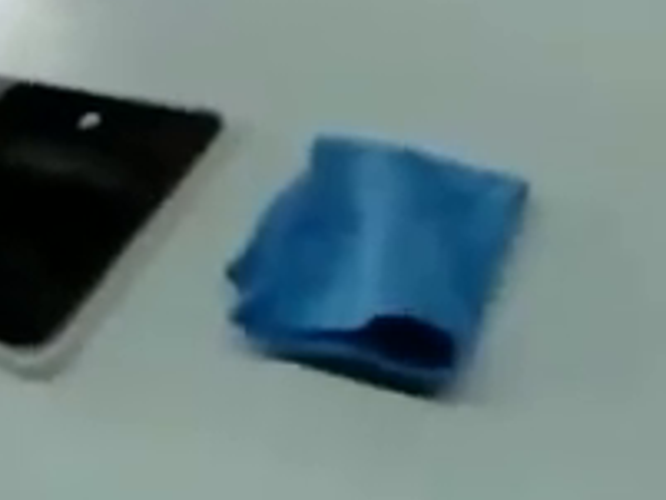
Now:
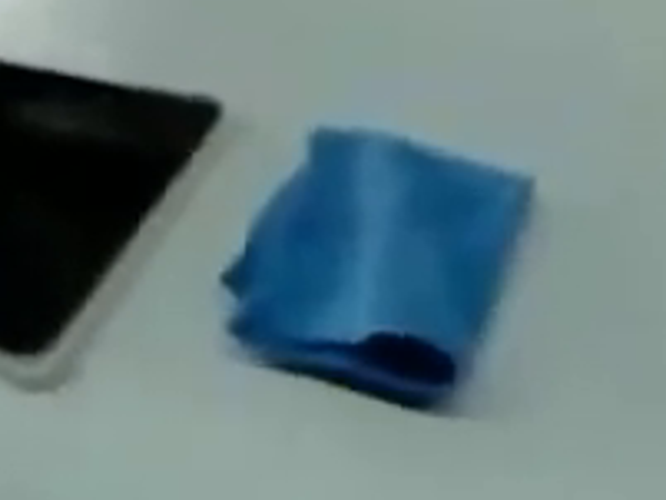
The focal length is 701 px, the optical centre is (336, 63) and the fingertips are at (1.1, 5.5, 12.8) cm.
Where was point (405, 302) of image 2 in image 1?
[410, 286]
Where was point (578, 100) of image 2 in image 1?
[570, 114]
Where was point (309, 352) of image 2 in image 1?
[310, 341]
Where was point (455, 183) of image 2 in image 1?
[453, 186]
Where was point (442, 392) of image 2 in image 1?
[443, 378]
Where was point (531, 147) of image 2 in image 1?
[526, 155]
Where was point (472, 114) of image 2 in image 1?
[467, 125]
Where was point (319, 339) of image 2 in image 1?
[320, 328]
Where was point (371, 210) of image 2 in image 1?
[373, 209]
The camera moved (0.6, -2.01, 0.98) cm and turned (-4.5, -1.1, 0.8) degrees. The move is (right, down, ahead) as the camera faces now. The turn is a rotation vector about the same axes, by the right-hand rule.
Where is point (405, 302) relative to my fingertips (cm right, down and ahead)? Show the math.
In image 1: (410, 286)
Lens distortion: small
Corrected for the turn = (410, 286) rotated by (4.5, 1.1, -0.8) degrees = (425, 226)
Disparity in y = 226 - 302 = -76 px
Pixels from centre = 226 - 63 = 163 px
Depth = (focal length * move down - pixels from centre * move ahead) / disparity = (701 * (-2.01) - 163 * 0.98) / (-76) = (-1409.01 - 159.74) / (-76) = -1568.75 / (-76) = 20.6 cm
Right of the camera: about 2.2 cm
Down from the camera: about 7.4 cm
Offset = (right, down, depth) - fingertips = (2.2, 7.4, 20.6) - (1.1, 5.5, 12.8) = (1.1, 1.9, 7.8) cm
Between the fingers? no
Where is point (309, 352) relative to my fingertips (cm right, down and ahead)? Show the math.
In image 1: (310, 341)
Lens distortion: noticeable, but triangulation still works here
Corrected for the turn = (310, 341) rotated by (4.5, 1.1, -0.8) degrees = (327, 279)
Disparity in y = 279 - 352 = -73 px
Pixels from centre = 279 - 63 = 216 px
Depth = (focal length * move down - pixels from centre * move ahead) / disparity = (701 * (-2.01) - 216 * 0.98) / (-73) = (-1409.01 - 211.68) / (-73) = -1620.69 / (-73) = 22.2 cm
Right of the camera: about -0.9 cm
Down from the camera: about 9.8 cm
Offset = (right, down, depth) - fingertips = (-0.9, 9.8, 22.2) - (1.1, 5.5, 12.8) = (-2.0, 4.3, 9.4) cm
Between the fingers? no
